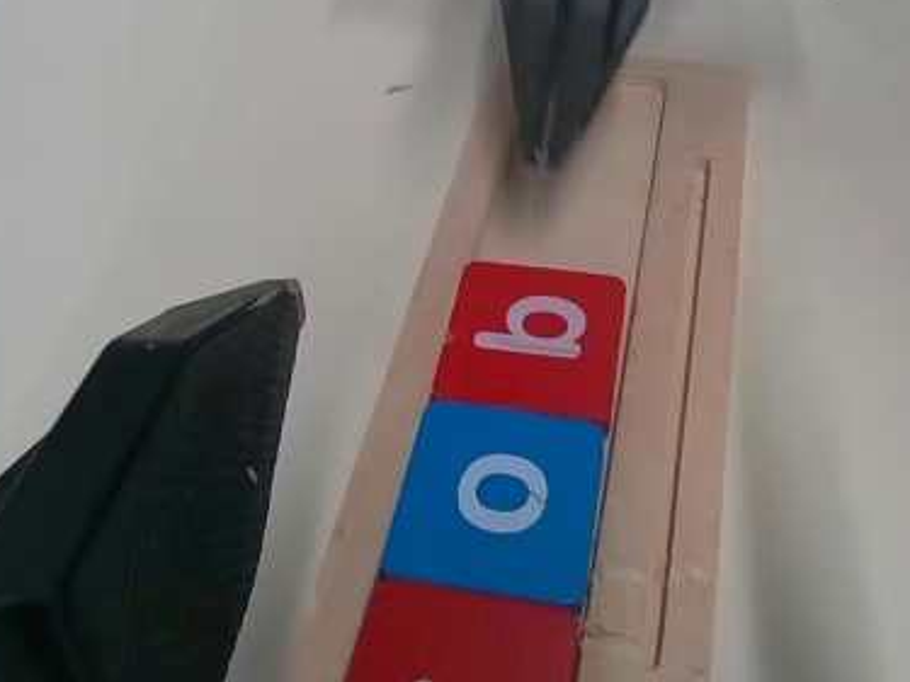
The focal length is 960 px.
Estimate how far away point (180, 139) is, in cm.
22.8
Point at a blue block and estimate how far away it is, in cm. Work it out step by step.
Position in the image: (503, 484)
Endpoints: (404, 484), (595, 516)
Size in pixels = √((595 − 404)² + (516 − 484)²) = 194 px
True size ≈ 3.1 cm
Distance = focal length × true size / size in pixels = 960 × 3.1 / 194 = 15.3 cm
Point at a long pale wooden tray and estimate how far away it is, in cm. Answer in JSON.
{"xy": [641, 207], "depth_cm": 20.6}
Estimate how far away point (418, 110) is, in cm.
23.2
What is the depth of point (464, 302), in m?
0.180
